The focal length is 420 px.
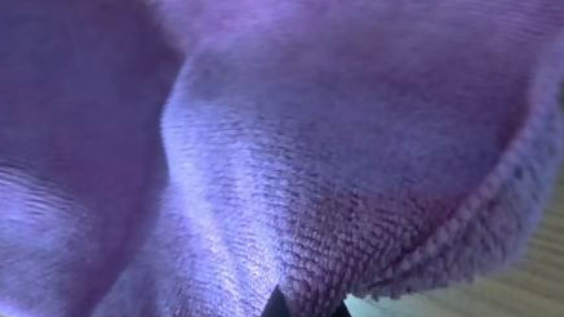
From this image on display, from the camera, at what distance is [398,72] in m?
0.133

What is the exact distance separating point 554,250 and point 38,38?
0.677 ft

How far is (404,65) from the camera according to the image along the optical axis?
0.435ft

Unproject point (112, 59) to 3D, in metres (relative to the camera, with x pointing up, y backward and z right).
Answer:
(0.038, -0.161, -0.064)

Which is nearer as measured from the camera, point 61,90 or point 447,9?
point 447,9

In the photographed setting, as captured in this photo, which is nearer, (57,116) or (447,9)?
(447,9)

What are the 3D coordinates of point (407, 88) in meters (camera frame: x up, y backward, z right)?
(0.022, -0.131, 0.040)

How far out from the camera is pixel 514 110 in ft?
0.390

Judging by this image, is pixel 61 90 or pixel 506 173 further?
pixel 61 90

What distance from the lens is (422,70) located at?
0.429 feet

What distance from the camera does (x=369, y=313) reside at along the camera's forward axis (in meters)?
0.181

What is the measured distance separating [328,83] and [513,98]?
0.056m

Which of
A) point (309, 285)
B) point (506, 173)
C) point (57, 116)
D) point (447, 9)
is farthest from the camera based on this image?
point (57, 116)

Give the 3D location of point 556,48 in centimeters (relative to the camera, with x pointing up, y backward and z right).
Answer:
(3.3, -12.1, 8.2)

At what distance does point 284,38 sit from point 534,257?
121mm

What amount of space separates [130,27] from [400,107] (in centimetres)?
10.4

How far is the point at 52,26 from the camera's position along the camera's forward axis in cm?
15.9

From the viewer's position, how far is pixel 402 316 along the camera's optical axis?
0.576 feet

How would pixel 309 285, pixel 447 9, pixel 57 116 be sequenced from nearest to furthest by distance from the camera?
pixel 309 285 → pixel 447 9 → pixel 57 116

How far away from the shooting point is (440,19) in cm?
13.0

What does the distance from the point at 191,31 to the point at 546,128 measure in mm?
121

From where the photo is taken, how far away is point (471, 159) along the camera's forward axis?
0.112 meters
